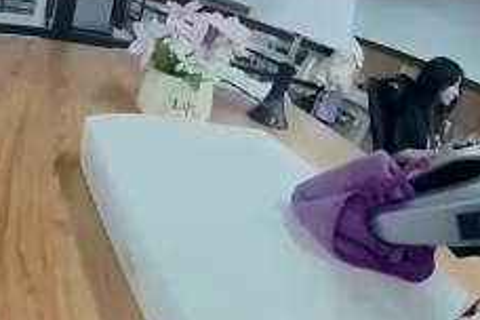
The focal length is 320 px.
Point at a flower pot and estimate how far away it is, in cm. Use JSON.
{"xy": [165, 95], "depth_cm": 48.7}
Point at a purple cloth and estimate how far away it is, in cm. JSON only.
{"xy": [333, 205], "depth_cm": 21.9}
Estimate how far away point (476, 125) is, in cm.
349.8
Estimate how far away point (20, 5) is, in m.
4.057
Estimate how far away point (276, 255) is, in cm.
21.4
